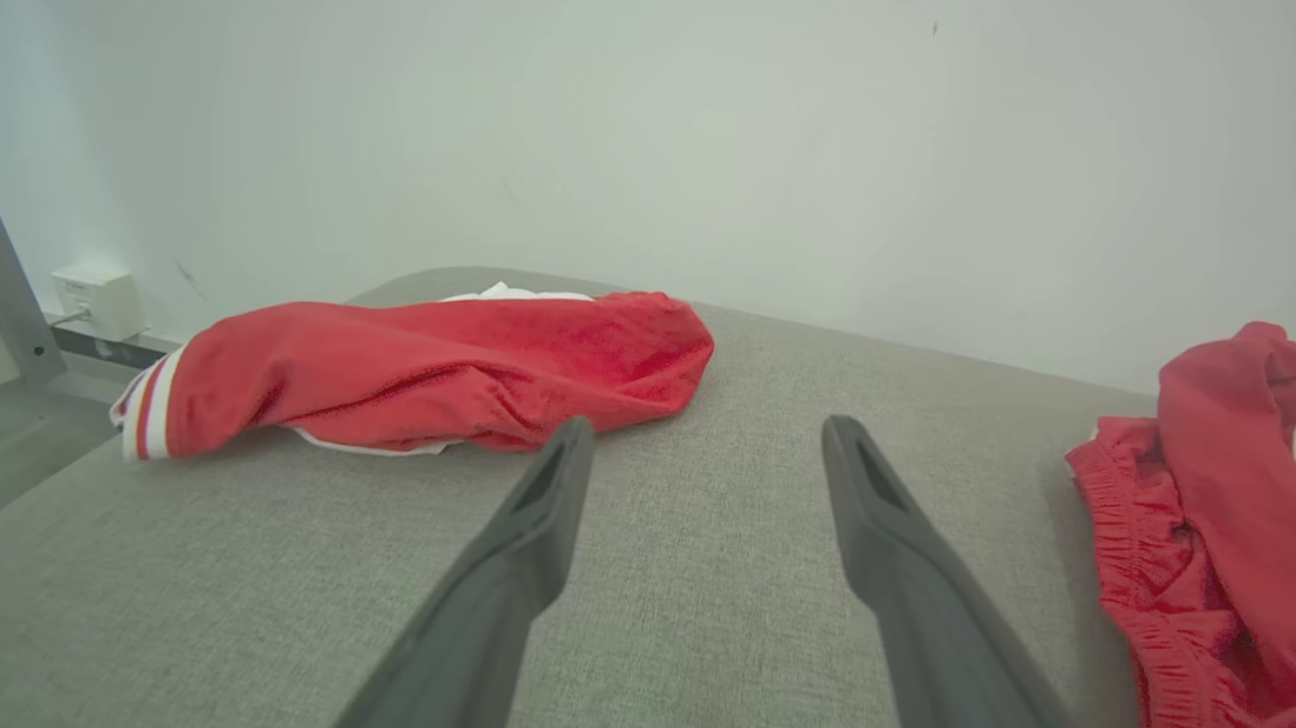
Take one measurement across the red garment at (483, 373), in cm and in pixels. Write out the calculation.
Actual span ≈ 26.4 cm
Opposite edges: (135, 384), (704, 367)
Span in pixels = √((704 - 135)² + (384 - 367)²) = 569 px
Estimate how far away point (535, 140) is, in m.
0.609
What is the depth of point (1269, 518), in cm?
22.6
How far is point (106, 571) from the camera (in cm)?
20.8
